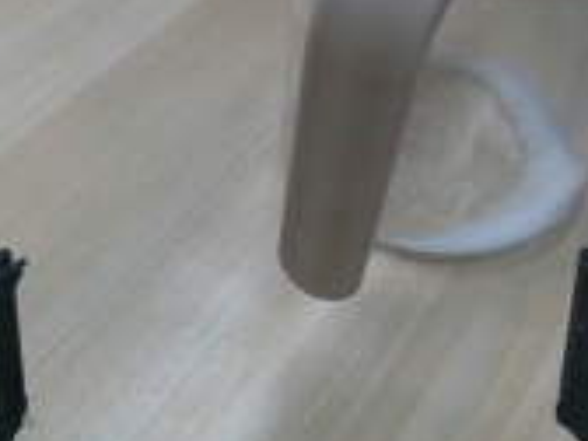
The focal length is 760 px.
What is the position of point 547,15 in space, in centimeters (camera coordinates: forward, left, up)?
(13.4, -4.3, 3.5)

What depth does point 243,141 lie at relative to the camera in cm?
20.9

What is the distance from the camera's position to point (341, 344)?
0.17m

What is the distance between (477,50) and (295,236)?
47 millimetres

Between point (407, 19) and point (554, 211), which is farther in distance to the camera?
point (554, 211)

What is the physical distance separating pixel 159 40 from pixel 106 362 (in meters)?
0.11

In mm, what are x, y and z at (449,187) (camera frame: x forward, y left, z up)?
(169, -33, 7)

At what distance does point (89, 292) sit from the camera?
174 millimetres

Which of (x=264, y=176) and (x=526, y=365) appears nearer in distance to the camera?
(x=526, y=365)

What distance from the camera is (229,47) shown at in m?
0.23

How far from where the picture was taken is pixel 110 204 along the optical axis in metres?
0.19

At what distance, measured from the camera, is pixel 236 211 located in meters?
0.19

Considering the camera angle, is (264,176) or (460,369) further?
(264,176)

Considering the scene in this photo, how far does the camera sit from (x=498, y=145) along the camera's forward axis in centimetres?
16.0

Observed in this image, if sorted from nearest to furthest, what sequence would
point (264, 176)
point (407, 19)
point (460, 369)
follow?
point (407, 19) < point (460, 369) < point (264, 176)

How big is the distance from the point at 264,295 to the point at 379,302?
0.03m

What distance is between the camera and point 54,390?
0.519 feet

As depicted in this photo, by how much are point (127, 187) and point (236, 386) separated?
2.50 inches

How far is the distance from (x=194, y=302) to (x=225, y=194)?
34 millimetres

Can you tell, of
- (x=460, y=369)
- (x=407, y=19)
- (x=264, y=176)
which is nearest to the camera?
(x=407, y=19)

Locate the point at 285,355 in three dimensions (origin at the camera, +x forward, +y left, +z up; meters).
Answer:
(0.168, 0.002, -0.030)

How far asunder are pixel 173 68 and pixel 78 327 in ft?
0.30

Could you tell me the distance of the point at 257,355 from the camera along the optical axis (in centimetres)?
16.8
